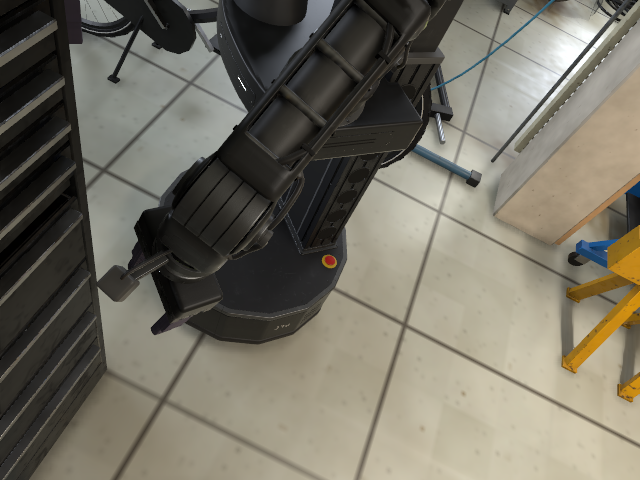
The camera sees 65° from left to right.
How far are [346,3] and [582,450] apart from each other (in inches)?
72.66

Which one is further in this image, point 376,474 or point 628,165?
point 628,165

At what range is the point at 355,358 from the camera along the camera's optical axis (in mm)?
1669

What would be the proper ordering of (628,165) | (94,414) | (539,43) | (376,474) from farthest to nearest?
(539,43) → (628,165) → (376,474) → (94,414)

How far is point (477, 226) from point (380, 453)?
3.577 ft

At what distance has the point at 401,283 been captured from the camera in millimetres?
1896

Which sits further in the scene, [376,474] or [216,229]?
[376,474]

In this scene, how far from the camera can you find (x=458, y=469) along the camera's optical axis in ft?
5.136

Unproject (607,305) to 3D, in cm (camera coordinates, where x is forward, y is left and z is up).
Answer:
(215.9, -123.0, -28.0)

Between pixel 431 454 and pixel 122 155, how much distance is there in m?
1.469

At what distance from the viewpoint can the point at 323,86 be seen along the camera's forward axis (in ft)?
1.300

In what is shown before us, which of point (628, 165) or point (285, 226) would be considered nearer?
point (285, 226)

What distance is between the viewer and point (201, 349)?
153.3 centimetres

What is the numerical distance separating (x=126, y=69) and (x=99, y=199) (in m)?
0.677

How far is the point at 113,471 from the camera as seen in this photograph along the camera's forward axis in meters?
1.292

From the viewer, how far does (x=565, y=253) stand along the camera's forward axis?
226.1 centimetres

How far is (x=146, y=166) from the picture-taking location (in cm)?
184.3

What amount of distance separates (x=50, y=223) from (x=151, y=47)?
1717mm

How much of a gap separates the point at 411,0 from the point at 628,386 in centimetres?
198.6

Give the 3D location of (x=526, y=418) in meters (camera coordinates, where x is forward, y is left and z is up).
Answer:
(1.737, -0.711, -0.614)

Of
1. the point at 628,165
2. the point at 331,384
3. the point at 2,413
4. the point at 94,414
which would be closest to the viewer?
the point at 2,413

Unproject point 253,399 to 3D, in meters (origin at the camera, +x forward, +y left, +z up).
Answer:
(1.497, 0.197, -0.473)

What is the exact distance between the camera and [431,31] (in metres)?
0.958
